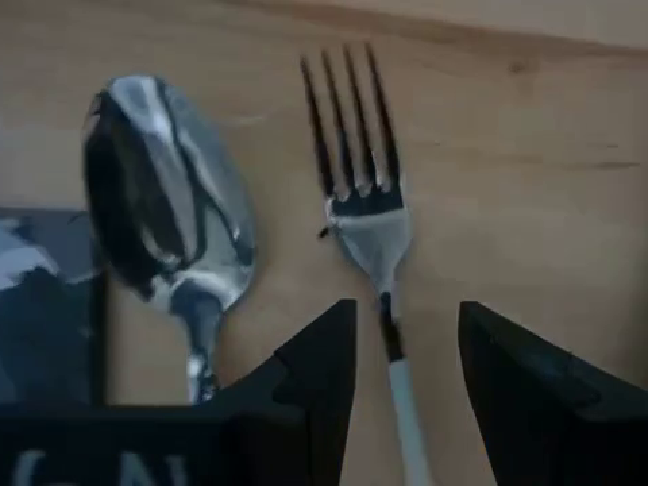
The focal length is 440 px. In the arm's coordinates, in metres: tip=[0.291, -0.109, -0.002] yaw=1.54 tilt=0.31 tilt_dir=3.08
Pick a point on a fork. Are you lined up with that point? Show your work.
Fork: at (365, 211)
Going straight down, the gripper lands at: (411, 318)
Error right in the image: about -0.012 m
Error up in the image: about 0.029 m
Image right, in the arm's axes = (cos(yaw), sin(yaw)) = (cos(1.54), sin(1.54)) = (0.031, 1.000)
Image up, in the arm's axes = (-sin(yaw), cos(yaw)) = (-1.000, 0.031)
Move = error right * image right + error up * image up = -0.012 * (0.031, 1.000) + 0.029 * (-1.000, 0.031) = (-0.029, -0.011) m
New position = tip + move = (0.291, -0.109) + (-0.029, -0.011) = (0.262, -0.120) m
Distance to move = sqrt((-0.029)^2 + (-0.011)^2) = 0.031 m
Lined up (within 0.02 m)? 0.031 >= 0.02, so no
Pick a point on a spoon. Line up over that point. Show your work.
Spoon: at (170, 209)
Going straight down, the gripper lands at: (411, 318)
Error right in the image: about -0.058 m
Error up in the image: about 0.028 m
Image right, in the arm's axes = (cos(yaw), sin(yaw)) = (cos(1.54), sin(1.54)) = (0.031, 1.000)
Image up, in the arm's axes = (-sin(yaw), cos(yaw)) = (-1.000, 0.031)
Move = error right * image right + error up * image up = -0.058 * (0.031, 1.000) + 0.028 * (-1.000, 0.031) = (-0.030, -0.057) m
New position = tip + move = (0.291, -0.109) + (-0.030, -0.057) = (0.261, -0.166) m
Distance to move = sqrt((-0.030)^2 + (-0.057)^2) = 0.064 m
Lined up already (within 0.02 m)? 0.064 >= 0.02, so no
